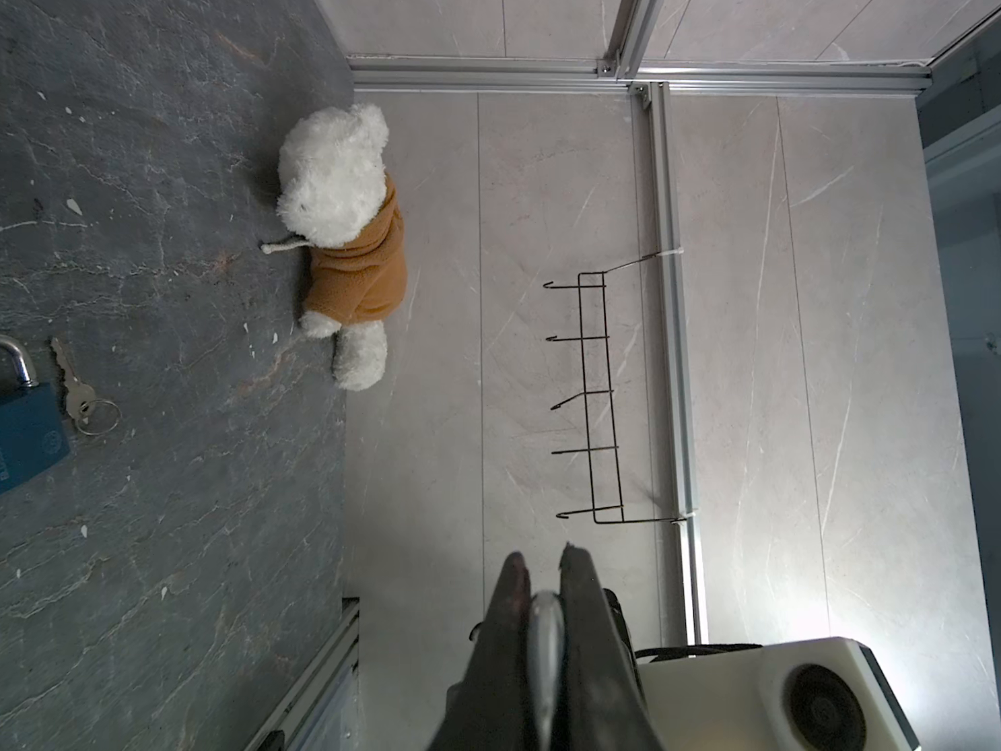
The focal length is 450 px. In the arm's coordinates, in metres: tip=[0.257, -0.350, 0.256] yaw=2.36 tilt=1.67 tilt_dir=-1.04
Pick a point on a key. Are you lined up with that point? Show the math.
Key: pixel (81, 395)
Where the gripper would land if lowered vertically: left of the image
Gap right in the image ≈ -0.149 m (as if seen from straight overhead; perspective puts the point's pixel right of the landing spot)
Gap up in the image ≈ 0.085 m
Image right, in the arm's axes = (cos(yaw), sin(yaw)) = (cos(2.36), sin(2.36)) = (-0.710, 0.704)
Image up, in the arm's axes = (-sin(yaw), cos(yaw)) = (-0.704, -0.710)
Move = gap right × image right + gap up × image up = -0.149 × (-0.710, 0.704) + 0.085 × (-0.704, -0.710) = (0.046, -0.165) m
Target = tip + move = (0.257, -0.350) + (0.046, -0.165) = (0.303, -0.515) m
Length of the move = √(0.046² + (-0.165)²) = 0.171 m
Lined up (within 0.02 m)? 0.171 ≥ 0.02, so no
